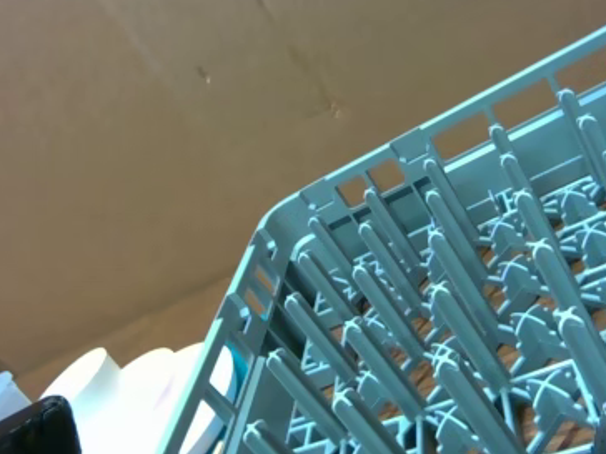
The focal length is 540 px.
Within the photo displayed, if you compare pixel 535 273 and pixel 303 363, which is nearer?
pixel 535 273

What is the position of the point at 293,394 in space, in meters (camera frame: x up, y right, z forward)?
(-0.106, -0.005, 0.341)

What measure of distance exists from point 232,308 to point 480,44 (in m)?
0.36

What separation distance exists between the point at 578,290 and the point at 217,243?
0.50 m

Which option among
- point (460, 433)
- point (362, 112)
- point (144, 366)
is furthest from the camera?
point (362, 112)

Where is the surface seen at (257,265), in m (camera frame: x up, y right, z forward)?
(-0.032, -0.037, 0.449)

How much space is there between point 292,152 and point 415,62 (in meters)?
0.17

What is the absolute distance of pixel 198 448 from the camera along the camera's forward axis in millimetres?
345

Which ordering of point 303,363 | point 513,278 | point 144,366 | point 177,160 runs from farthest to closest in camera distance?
point 177,160 → point 144,366 → point 303,363 → point 513,278

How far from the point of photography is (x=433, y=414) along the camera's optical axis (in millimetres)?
316

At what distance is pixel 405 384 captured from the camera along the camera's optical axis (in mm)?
324

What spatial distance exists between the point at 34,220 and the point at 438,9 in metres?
0.59

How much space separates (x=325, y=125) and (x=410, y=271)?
22.6cm

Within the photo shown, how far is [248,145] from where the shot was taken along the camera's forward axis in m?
0.64

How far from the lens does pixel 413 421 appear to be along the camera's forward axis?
32.0 cm

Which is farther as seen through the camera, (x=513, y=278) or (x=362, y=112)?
(x=362, y=112)

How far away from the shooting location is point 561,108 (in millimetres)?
357

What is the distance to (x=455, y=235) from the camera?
40.4cm

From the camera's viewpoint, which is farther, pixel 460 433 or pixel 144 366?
pixel 144 366

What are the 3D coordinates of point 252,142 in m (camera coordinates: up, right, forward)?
(0.099, -0.058, 0.634)

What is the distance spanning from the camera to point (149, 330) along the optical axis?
0.76m

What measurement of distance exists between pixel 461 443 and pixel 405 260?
0.19 m

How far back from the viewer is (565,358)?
299mm
